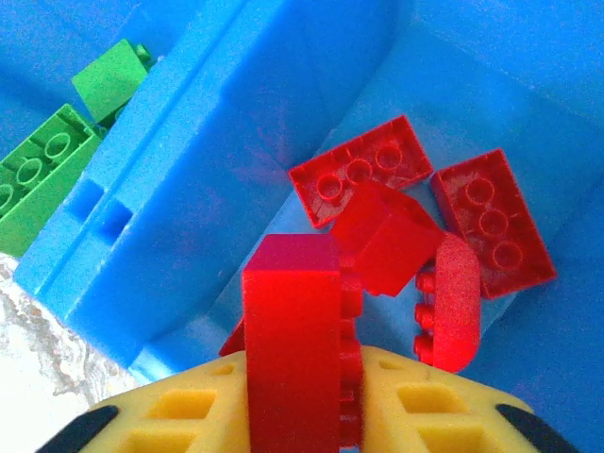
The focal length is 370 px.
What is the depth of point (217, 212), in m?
0.144
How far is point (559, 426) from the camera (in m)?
0.107
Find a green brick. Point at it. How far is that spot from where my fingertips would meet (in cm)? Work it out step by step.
Where the fingertips would meet: at (307, 366), depth ≈ 9.3 cm
Green brick: at (108, 82), depth ≈ 19.5 cm
Forward = object depth - fingertip depth = 19.5 - 9.3 = 10.2 cm
Right of the fingertips ≈ -10.5 cm
Down from the fingertips ≈ -11.2 cm
Straight-line distance = √(forward² + right² + down²) = √(10.2² + (-10.5)² + (-11.2)²) = 18.4 cm
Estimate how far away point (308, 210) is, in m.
0.184
